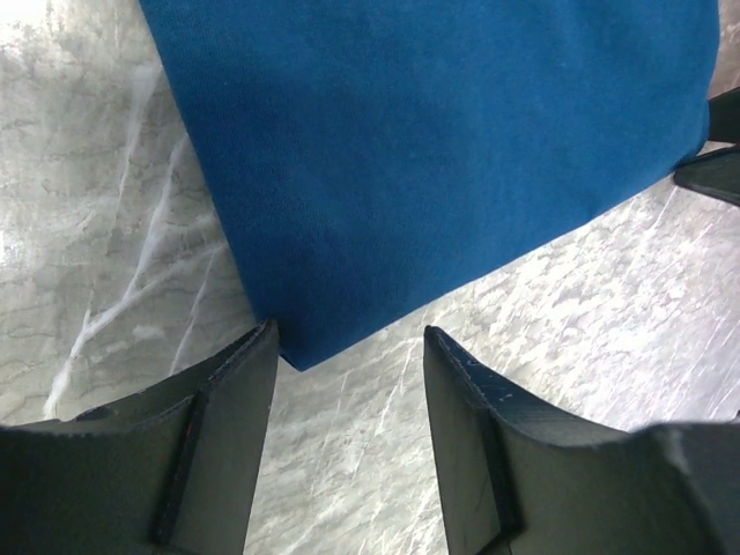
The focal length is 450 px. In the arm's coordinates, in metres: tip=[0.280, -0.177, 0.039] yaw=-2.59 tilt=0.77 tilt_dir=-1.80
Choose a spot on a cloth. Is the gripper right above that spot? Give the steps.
Cloth: at (391, 147)
Where the gripper would land: (318, 310)
Offset right in the image ~ 0.030 m
Offset up in the image ~ 0.057 m
Image right, in the arm's axes = (cos(yaw), sin(yaw)) = (cos(-2.59), sin(-2.59)) = (-0.852, -0.524)
Image up, in the arm's axes = (-sin(yaw), cos(yaw)) = (0.524, -0.852)
Move = offset right * image right + offset up * image up = 0.030 * (-0.852, -0.524) + 0.057 * (0.524, -0.852) = (0.004, -0.064) m
New position = tip + move = (0.280, -0.177) + (0.004, -0.064) = (0.284, -0.241) m
Length of the move = sqrt(0.004**2 + (-0.064)**2) = 0.064 m
Lined up (within 0.02 m)? 0.064 >= 0.02, so no
